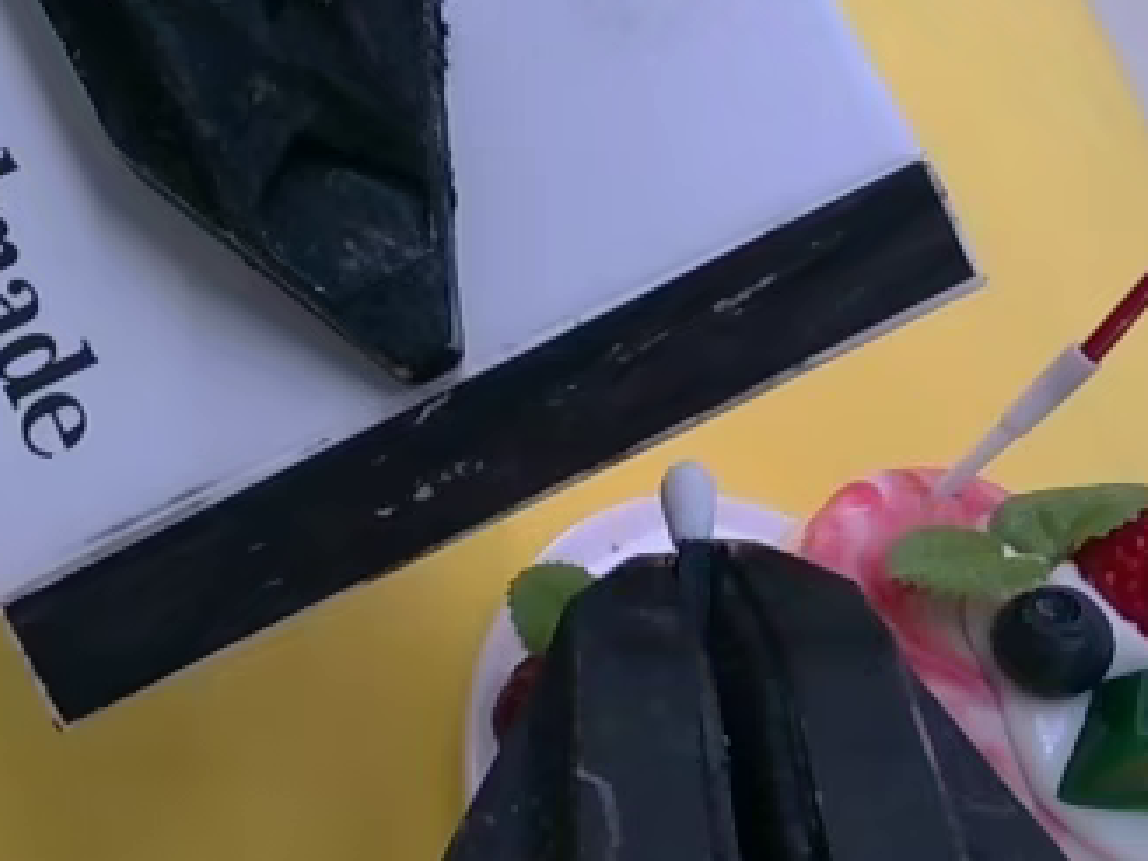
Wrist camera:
Q1. Width across the black strip at pixel <519, 439>, please. Answer in a sentence.
A1. The black strip at pixel <519, 439> is roughly 1.1 cm across.

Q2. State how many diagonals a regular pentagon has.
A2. A regular pentagon has five diagonals.

Q3. What's the overall length of the black strip at pixel <519, 439>? Answer in a sentence.
A3. Measured end to end, the black strip at pixel <519, 439> is approximately 8.2 cm.

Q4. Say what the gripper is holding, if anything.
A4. It is holding a thin stick with a rounded white tip, which looks like a match or a cotton swab.

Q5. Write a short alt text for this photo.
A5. A dark gripper works above a yellow surface with a white box that has a black strip and some fruit-topped dessert models.

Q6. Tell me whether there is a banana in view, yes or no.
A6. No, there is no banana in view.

